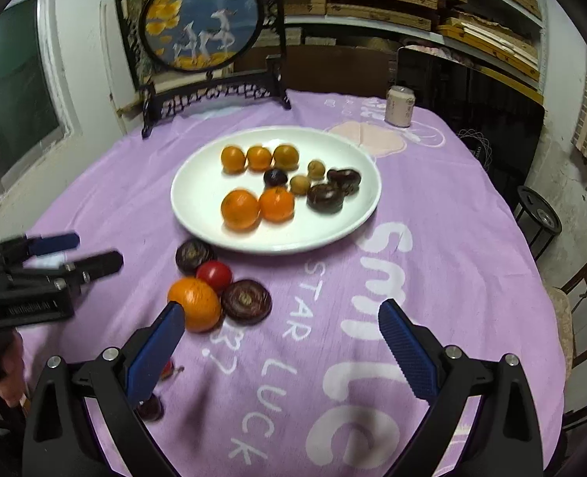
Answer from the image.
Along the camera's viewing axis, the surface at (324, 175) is 30.4 cm out.
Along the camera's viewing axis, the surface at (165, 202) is 29.5 cm out.
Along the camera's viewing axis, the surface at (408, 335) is 8.2 cm out.
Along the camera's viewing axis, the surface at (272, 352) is 17.2 cm out.
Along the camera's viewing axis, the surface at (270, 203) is 24.4 cm out.
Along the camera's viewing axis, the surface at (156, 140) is 46.3 cm out.
